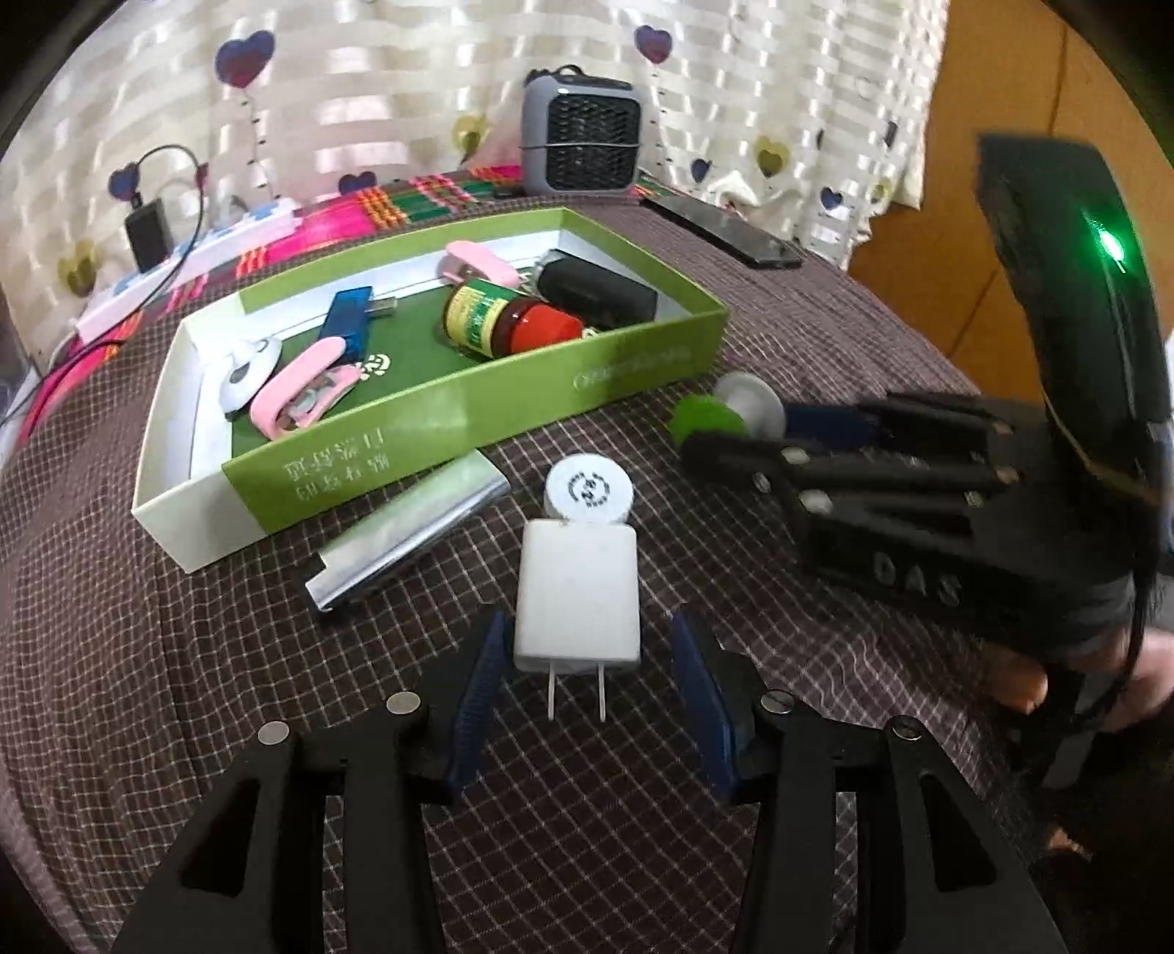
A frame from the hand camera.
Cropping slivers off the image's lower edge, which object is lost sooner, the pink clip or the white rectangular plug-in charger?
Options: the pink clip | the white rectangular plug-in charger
the white rectangular plug-in charger
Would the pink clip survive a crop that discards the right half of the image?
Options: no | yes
yes
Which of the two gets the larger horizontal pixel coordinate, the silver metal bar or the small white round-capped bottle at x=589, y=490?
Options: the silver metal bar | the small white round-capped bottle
the small white round-capped bottle
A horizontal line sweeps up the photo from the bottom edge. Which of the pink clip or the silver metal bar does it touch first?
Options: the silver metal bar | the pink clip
the silver metal bar
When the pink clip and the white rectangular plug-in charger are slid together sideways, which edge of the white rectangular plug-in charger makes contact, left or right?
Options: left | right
left
